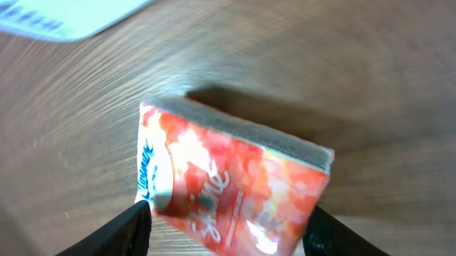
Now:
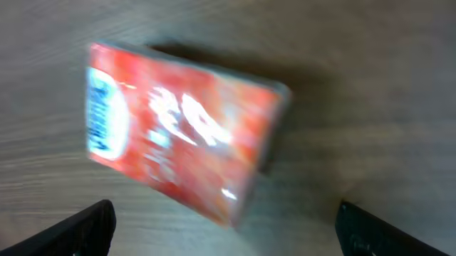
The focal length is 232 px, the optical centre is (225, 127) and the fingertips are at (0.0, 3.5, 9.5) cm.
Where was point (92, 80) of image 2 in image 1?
[142, 140]
